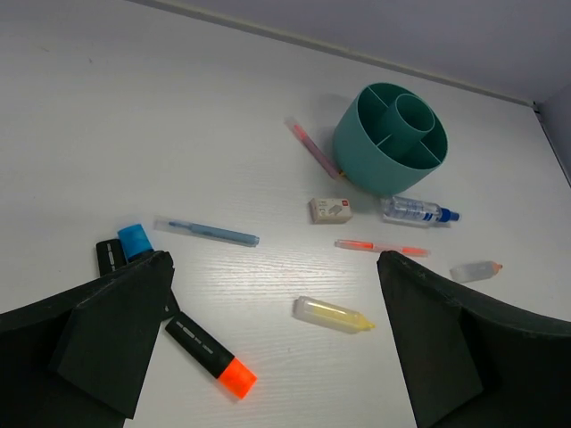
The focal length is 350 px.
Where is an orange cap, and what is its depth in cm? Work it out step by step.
Pixel: (236, 378)
Endpoints: (226, 368), (249, 388)
Span in pixels = √((249 - 226)² + (388 - 368)²) = 30 px
Physical span ≈ 3.0 cm
Distance from the camera = focal length × physical span / span in pixels = 350 × 3.0 / 30 = 35.0 cm
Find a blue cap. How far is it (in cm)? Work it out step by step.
Pixel: (134, 238)
Endpoints: (127, 227), (139, 253)
Span in pixels = √((139 - 127)² + (253 - 227)²) = 29 px
Physical span ≈ 3.1 cm
Distance from the camera = focal length × physical span / span in pixels = 350 × 3.1 / 29 = 37.4 cm
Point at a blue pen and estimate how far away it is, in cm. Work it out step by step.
Pixel: (197, 229)
Endpoints: (167, 222), (258, 242)
Span in pixels = √((258 - 167)² + (242 - 222)²) = 93 px
Physical span ≈ 10.7 cm
Distance from the camera = focal length × physical span / span in pixels = 350 × 10.7 / 93 = 40.3 cm
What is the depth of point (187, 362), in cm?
34.7
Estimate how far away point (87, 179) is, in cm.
38.7
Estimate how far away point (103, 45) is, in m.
0.469
